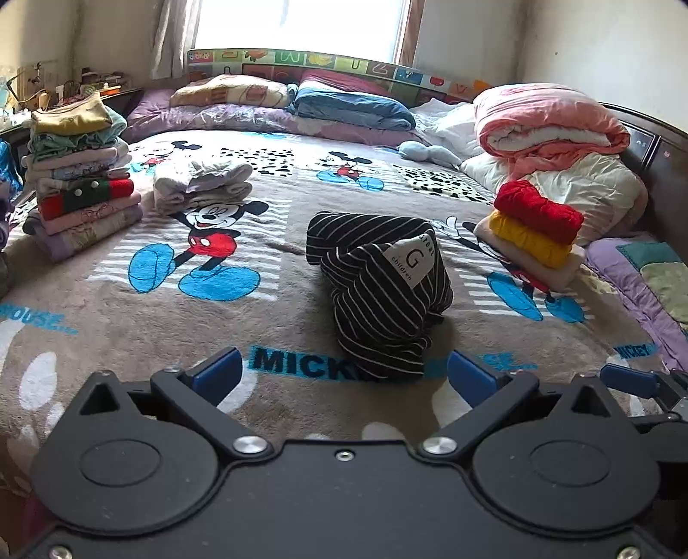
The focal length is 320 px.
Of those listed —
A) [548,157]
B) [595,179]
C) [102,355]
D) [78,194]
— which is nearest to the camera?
[102,355]

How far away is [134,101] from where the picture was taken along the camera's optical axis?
1345 mm

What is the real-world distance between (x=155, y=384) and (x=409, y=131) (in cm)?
146.7

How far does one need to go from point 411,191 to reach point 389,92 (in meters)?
1.122

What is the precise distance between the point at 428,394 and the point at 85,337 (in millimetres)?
401

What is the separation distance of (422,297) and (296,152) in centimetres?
85.8

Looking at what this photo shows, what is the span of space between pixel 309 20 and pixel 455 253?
1.698 m

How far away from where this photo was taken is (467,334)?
1.318ft

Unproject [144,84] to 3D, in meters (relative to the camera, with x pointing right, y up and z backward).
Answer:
(-1.168, 1.114, -1.332)

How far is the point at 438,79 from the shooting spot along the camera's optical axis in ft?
5.134

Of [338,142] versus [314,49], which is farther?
[314,49]

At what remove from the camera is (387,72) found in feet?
5.026

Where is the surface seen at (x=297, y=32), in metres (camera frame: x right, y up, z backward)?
(-0.280, 1.406, -1.432)

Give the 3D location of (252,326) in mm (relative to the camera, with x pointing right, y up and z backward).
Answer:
(-107, -57, -356)

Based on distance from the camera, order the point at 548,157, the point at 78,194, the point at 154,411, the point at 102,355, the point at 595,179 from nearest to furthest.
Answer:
the point at 154,411, the point at 102,355, the point at 78,194, the point at 595,179, the point at 548,157

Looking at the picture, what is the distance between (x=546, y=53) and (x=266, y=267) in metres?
1.983

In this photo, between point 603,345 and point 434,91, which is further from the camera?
point 434,91

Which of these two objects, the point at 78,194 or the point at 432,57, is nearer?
the point at 78,194

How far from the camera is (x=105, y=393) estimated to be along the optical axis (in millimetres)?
69

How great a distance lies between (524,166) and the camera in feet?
2.921

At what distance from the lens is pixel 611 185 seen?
70.3 centimetres

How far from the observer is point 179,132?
3.665ft

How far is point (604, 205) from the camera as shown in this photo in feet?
2.327
